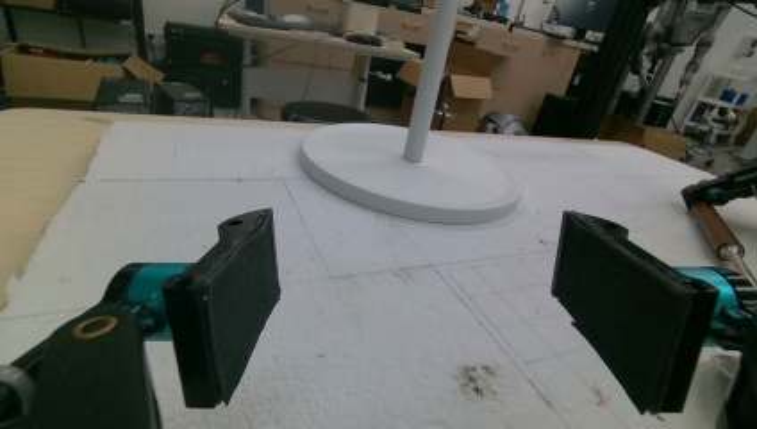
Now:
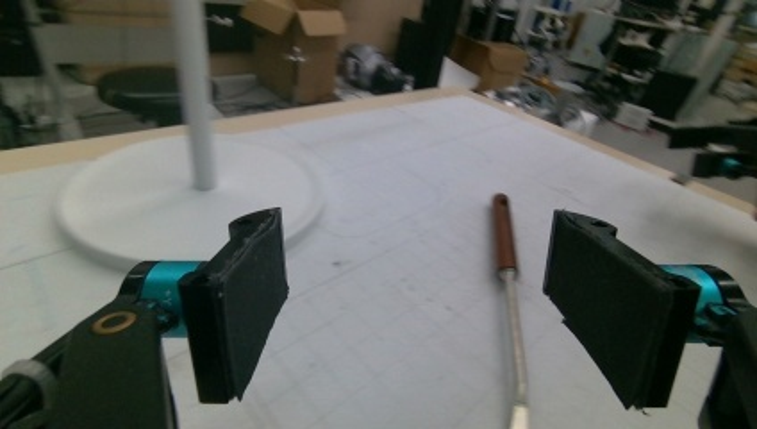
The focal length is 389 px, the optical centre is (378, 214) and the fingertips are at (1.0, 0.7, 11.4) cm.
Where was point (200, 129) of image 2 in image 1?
[421, 114]
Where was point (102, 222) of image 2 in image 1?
[337, 163]
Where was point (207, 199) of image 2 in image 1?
[415, 168]
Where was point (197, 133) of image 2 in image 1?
[416, 117]
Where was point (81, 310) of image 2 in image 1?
[323, 217]
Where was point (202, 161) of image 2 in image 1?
[416, 140]
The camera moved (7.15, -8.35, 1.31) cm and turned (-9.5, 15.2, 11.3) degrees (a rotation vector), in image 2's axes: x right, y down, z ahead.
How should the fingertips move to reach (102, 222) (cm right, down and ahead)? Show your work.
Same point in image 1: (337, 163)
Lens distortion: small
Corrected for the turn = (337, 163) rotated by (9.5, -15.2, -11.3) degrees = (206, 110)
Parallax in y = 110 - 222 = -112 px
Pixels from centre = 110 - 214 = -104 px
Depth = (focal length * move down - pixels from centre * move ahead) / parallax = (389 * (-8.35) - (-104) * 1.31) / (-112) = (-3248.15 - (-136.24)) / (-112) = -3111.91 / (-112) = 27.8 cm
Right of the camera ≈ -20.0 cm
Down from the camera ≈ 0.6 cm
Offset = (right, down, depth) - fingertips = (-20.0, 0.6, 27.8) - (1.0, 0.7, 11.4) = (-21.0, -0.1, 16.4) cm
Would the fingertips close on that exact spot? no
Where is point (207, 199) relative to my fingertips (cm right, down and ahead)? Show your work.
Same point in image 1: (415, 168)
Lens distortion: small
Corrected for the turn = (415, 168) rotated by (9.5, -15.2, -11.3) degrees = (294, 103)
Parallax in y = 103 - 199 = -96 px
Pixels from centre = 103 - 214 = -111 px
Depth = (focal length * move down - pixels from centre * move ahead) / parallax = (389 * (-8.35) - (-111) * 1.31) / (-96) = (-3248.15 - (-145.41)) / (-96) = -3102.74 / (-96) = 32.3 cm
Right of the camera = (x - centre x) * depth / focal length = (207 - 378) * 32.3 / 389 = -14.2 cm
Down from the camera = (y - centre y) * depth / focal length = (199 - 214) * 32.3 / 389 = -1.2 cm
Offset = (right, down, depth) - fingertips = (-14.2, -1.2, 32.3) - (1.0, 0.7, 11.4) = (-15.2, -1.9, 20.9) cm
Would the fingertips close on that exact spot? no
